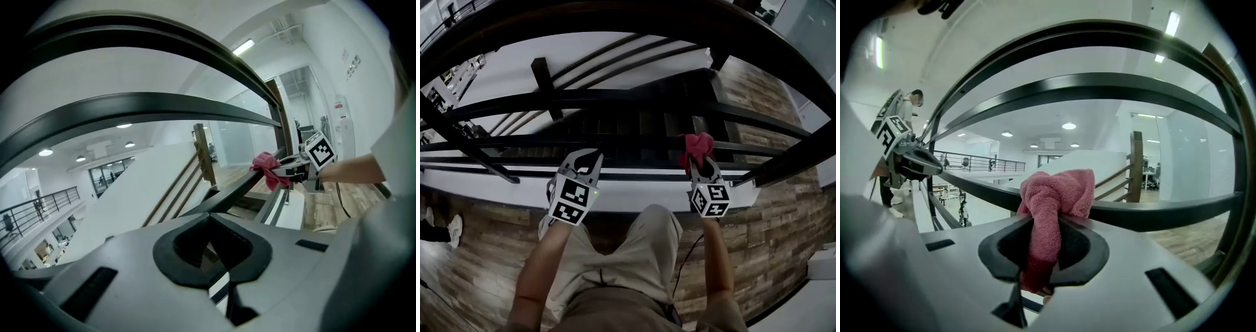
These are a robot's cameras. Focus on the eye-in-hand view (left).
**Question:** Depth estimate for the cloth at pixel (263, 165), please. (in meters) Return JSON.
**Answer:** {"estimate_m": 0.28}

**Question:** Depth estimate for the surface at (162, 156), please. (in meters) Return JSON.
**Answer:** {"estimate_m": 1.59}

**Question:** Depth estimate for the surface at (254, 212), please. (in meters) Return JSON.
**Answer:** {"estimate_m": 1.19}

